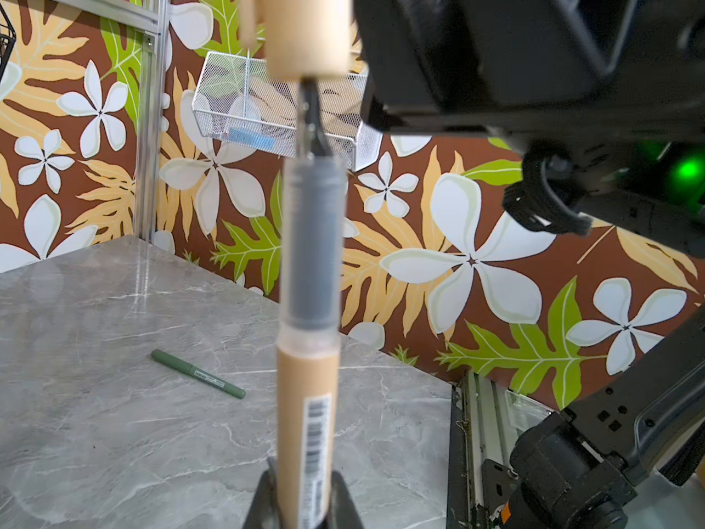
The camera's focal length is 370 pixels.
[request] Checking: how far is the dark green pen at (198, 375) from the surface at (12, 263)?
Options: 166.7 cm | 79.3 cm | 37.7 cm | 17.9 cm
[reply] 37.7 cm
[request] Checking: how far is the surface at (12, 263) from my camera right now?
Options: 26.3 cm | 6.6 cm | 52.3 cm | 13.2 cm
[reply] 52.3 cm
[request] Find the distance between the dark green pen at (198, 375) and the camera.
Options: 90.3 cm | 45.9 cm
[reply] 45.9 cm
